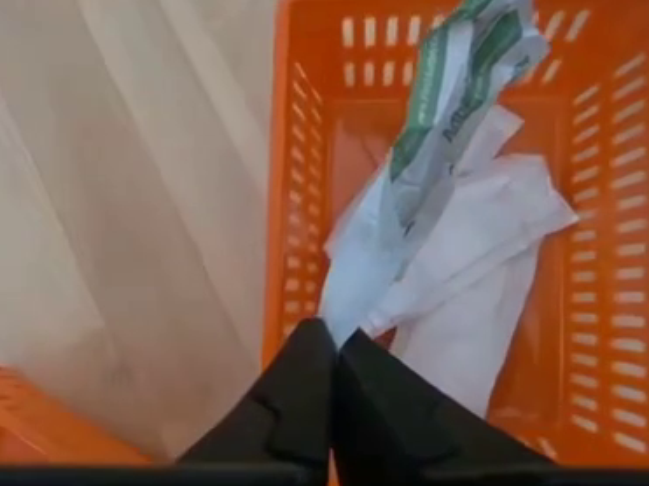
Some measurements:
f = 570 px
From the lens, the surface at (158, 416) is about 222 millimetres away.
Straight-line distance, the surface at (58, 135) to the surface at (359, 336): 194 millimetres.
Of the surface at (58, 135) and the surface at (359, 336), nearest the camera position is the surface at (359, 336).
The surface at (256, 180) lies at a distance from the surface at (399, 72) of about 68 millimetres.
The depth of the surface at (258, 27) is 235 millimetres.
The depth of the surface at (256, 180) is 228 millimetres.
